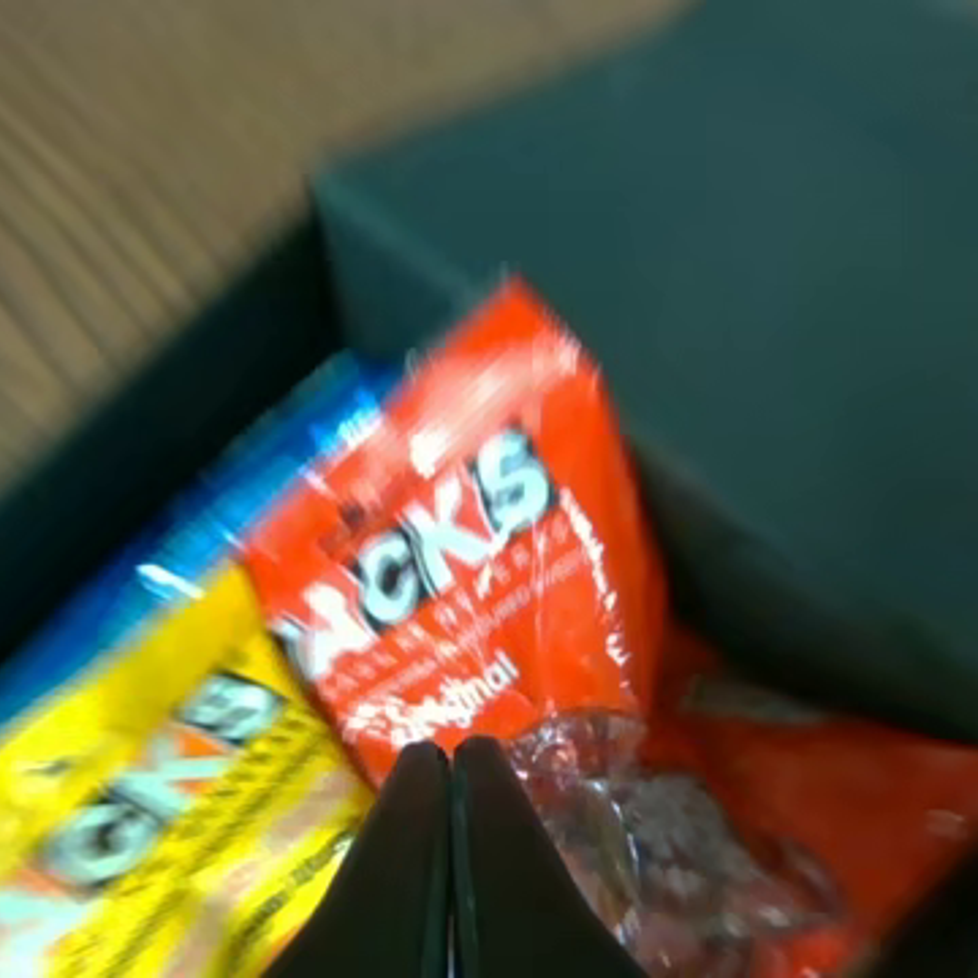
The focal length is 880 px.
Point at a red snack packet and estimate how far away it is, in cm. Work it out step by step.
Location: (455, 569)
Endpoints: (266, 614), (632, 485)
Span in the image = √((632 - 266)² + (614 - 485)²) = 388 px
Actual span ≈ 8.4 cm
Depth = focal length × actual span / span in the image = 880 × 8.4 / 388 = 19.1 cm
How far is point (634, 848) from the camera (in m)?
0.170
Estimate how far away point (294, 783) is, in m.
0.172
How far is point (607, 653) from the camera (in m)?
0.171
